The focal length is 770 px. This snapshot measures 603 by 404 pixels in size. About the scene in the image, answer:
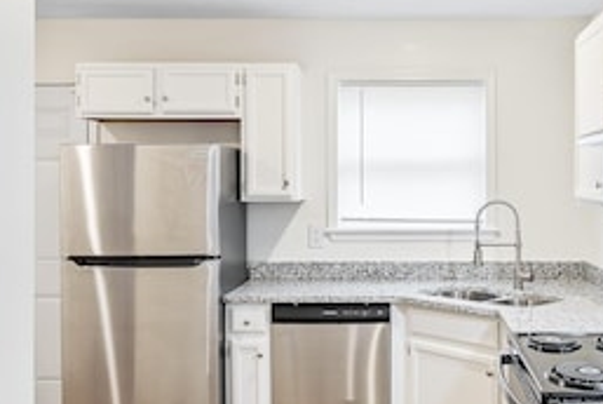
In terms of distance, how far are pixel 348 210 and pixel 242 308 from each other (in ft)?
3.00

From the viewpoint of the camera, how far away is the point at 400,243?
13.7 ft

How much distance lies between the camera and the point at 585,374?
2.05 meters

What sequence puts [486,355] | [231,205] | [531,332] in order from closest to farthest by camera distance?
1. [531,332]
2. [486,355]
3. [231,205]

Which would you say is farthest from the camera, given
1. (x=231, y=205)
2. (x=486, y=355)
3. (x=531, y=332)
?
(x=231, y=205)

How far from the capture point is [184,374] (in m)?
3.56

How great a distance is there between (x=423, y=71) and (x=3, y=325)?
289 cm

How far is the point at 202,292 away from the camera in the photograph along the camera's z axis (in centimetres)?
355

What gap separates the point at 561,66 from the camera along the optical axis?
13.3 feet

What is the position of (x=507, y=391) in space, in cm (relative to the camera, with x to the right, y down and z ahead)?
(72, 65, 260)

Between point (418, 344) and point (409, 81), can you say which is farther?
point (409, 81)

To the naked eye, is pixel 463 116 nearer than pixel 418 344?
No

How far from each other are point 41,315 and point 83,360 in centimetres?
93

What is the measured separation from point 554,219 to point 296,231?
55.3 inches

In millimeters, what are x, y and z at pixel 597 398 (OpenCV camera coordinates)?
(756, 500, 1901)

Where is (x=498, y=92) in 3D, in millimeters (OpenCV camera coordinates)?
(1078, -593, 4106)

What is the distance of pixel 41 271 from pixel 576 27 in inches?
127

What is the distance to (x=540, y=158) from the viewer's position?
161 inches

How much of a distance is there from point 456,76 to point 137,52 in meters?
1.74

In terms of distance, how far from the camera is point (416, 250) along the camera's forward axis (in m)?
4.15

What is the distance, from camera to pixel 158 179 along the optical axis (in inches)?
139

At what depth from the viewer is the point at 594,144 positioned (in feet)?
9.36

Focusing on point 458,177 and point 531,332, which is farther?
point 458,177
